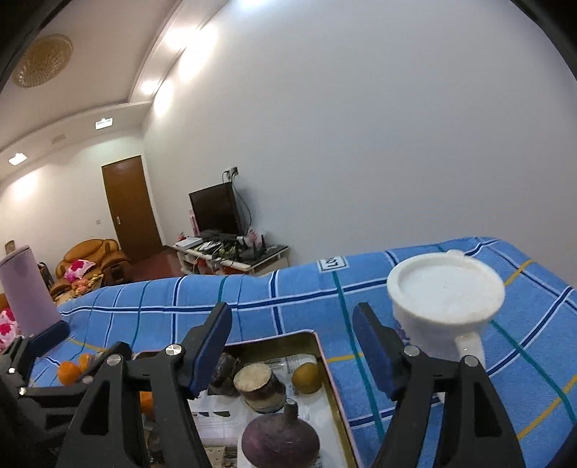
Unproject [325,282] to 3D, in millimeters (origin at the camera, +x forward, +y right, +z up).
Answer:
(258, 40, -41)

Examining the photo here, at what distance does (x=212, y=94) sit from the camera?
5.131ft

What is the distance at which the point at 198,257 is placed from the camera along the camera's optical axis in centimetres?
194.3

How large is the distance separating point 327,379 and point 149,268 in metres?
3.909

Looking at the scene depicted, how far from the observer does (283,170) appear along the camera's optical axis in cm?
137.9

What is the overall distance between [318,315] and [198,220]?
2.177 meters

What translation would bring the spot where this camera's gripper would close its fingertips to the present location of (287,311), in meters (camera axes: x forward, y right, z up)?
(0.118, -0.005, -0.037)

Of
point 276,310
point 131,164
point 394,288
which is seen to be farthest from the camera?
point 131,164

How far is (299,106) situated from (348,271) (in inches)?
47.60

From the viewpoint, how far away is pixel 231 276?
1.007ft

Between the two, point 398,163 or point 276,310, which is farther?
point 398,163

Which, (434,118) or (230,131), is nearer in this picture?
(434,118)

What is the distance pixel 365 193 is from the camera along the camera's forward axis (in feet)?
3.514

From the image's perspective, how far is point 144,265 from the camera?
11.224 feet

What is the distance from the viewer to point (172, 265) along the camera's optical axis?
3154 mm

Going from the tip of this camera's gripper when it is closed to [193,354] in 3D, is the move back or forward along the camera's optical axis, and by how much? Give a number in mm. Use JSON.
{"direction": "back", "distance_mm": 56}

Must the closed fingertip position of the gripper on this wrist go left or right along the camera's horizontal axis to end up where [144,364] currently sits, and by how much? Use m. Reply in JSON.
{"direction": "left", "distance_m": 0.059}

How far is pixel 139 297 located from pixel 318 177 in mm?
1127

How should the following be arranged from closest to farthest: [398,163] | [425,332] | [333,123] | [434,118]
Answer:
[425,332], [434,118], [398,163], [333,123]

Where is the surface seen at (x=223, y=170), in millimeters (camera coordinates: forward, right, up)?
(1815, -598, 688)

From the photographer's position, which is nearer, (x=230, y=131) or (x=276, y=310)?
(x=276, y=310)

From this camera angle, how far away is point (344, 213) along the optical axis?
1.203 metres

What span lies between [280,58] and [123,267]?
10.653 feet

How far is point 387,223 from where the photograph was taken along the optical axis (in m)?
1.043

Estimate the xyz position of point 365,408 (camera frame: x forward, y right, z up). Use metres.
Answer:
(0.142, 0.063, -0.135)

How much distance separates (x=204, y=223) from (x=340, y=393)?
214.6 cm

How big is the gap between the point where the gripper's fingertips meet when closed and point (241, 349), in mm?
100
